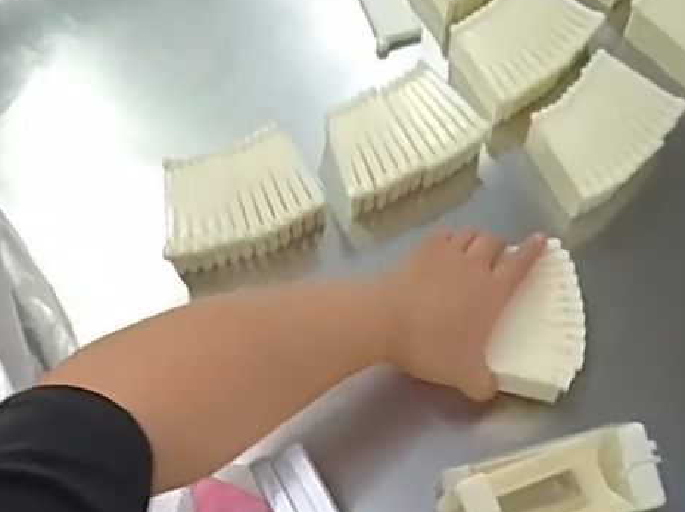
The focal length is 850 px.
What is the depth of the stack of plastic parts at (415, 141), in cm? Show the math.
Edge pixels: (343, 200), (486, 122)
Physical span ≈ 12.5 cm
Span in pixels = √((486 - 343)² + (200 - 122)²) = 163 px
Depth = focal length × physical span / span in pixels = 850 × 12.5 / 163 = 65.2 cm
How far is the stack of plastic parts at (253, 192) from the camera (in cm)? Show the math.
Edge pixels: (163, 254), (324, 198)
Physical span ≈ 12.5 cm
Span in pixels = √((324 - 163)² + (254 - 198)²) = 170 px
Depth = focal length × physical span / span in pixels = 850 × 12.5 / 170 = 62.5 cm
